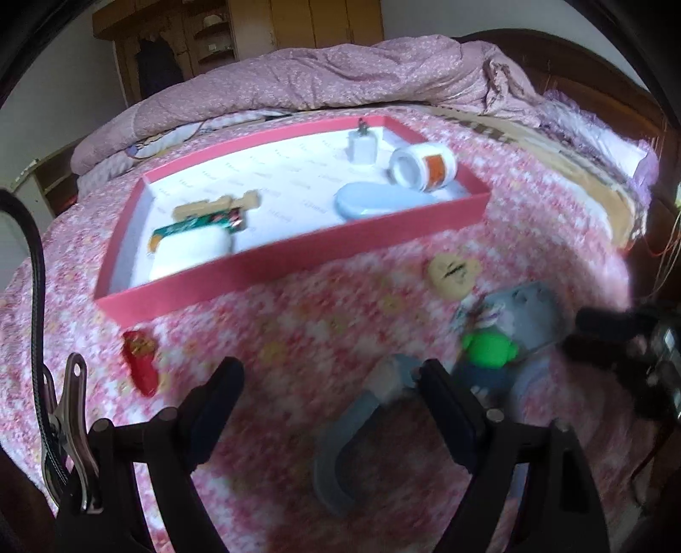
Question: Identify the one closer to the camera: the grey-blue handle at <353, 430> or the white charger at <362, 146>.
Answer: grey-blue handle

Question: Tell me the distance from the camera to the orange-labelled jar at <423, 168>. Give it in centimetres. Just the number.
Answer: 16.6

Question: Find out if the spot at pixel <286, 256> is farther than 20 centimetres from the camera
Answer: No

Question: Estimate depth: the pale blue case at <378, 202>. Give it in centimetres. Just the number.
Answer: 17.2

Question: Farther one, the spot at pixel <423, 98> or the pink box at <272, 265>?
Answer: spot at pixel <423, 98>

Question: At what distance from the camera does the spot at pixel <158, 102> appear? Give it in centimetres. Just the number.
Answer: 49.1

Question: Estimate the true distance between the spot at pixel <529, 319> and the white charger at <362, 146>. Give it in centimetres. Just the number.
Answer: 19.8

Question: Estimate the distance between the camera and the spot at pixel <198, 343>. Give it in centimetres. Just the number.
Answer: 12.9

